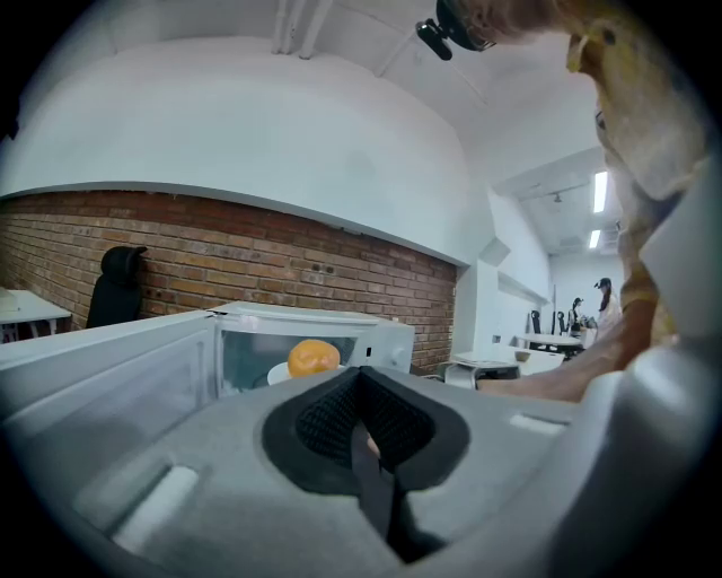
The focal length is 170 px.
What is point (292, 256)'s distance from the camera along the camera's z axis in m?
0.768

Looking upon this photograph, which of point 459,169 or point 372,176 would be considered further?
point 459,169

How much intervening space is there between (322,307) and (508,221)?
174.4 cm

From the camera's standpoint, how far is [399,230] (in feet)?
2.928

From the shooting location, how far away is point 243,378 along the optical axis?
379 mm

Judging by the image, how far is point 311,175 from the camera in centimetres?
68.4

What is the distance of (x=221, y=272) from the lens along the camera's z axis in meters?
0.624

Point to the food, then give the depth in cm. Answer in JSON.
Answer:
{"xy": [314, 358], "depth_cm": 22.2}

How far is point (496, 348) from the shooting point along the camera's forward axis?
41.88 inches

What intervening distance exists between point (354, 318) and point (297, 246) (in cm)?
55.6

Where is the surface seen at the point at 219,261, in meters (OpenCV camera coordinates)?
(-0.621, -0.111, 0.620)

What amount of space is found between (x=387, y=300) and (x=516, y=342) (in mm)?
2442

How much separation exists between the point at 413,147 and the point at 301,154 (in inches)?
33.34

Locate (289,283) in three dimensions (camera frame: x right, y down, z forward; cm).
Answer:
(-33.2, -1.3, 75.9)

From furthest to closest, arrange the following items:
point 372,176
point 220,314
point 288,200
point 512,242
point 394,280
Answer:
point 512,242 > point 394,280 > point 372,176 > point 288,200 > point 220,314

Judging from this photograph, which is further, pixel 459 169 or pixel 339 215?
pixel 459 169

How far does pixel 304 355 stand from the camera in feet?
0.731

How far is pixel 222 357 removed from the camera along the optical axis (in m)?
0.267
